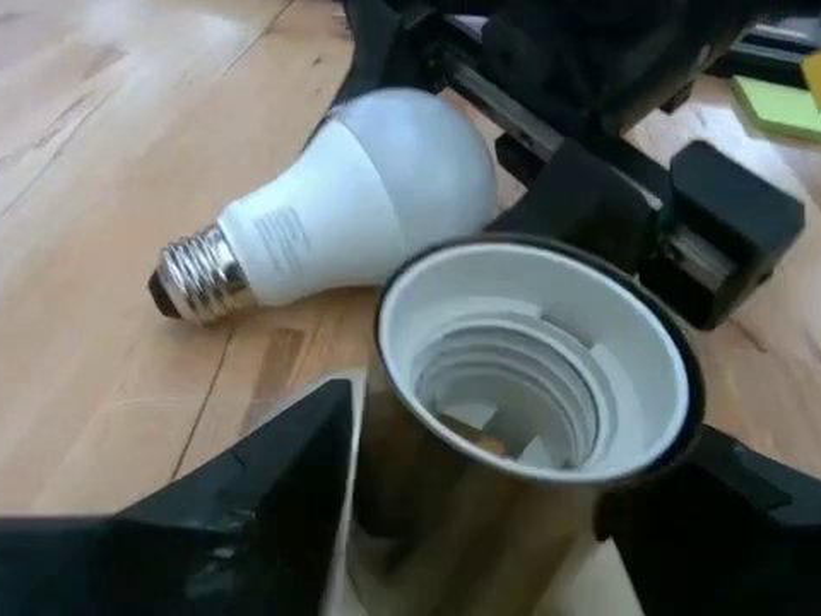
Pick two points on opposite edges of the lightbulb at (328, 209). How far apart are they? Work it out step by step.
Physical size ≈ 10.4 cm
Opposite edges: (158, 302), (476, 130)
Size in pixels = √((476 − 158)² + (302 − 130)²) = 362 px
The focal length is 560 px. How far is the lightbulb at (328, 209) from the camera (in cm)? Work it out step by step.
Depth = focal length × physical size / size in pixels = 560 × 10.4 / 362 = 16.1 cm
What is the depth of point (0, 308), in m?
0.155
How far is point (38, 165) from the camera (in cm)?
20.2
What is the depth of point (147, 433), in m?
0.134
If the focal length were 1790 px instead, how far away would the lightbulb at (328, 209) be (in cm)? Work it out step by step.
Depth = focal length × physical size / size in pixels = 1790 × 10.4 / 362 = 51.4 cm
